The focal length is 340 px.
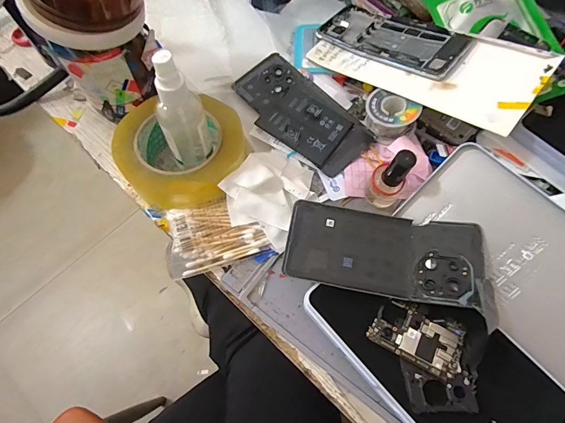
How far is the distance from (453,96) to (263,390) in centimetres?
39.9

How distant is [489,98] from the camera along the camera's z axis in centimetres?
32.8

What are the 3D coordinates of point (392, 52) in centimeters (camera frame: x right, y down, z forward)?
(11.9, -17.3, 37.1)

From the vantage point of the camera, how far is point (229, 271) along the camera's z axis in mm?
315

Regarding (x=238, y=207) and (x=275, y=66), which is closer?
(x=238, y=207)

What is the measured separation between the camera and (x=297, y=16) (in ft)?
1.460

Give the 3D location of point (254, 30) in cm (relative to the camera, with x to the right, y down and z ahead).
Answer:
(-3.4, -22.0, 41.6)

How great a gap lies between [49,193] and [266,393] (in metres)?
1.163

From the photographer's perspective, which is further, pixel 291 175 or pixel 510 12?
pixel 510 12

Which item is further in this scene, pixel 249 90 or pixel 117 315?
pixel 117 315

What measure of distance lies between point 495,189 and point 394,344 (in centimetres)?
15.2

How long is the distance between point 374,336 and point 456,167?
159 mm

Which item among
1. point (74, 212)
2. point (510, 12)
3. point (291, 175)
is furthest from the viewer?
point (74, 212)

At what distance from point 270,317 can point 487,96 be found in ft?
0.959

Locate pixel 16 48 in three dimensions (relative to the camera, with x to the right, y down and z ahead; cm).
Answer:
(-35.8, -21.9, 46.1)

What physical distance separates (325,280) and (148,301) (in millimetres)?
899

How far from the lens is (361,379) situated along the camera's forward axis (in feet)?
0.894

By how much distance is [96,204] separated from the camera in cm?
114.2

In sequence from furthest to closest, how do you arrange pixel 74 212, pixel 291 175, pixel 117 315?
pixel 74 212 > pixel 117 315 > pixel 291 175

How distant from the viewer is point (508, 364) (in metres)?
0.260

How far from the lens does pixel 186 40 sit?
1.278 ft

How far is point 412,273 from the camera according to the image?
283mm

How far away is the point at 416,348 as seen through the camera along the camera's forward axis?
0.260 metres
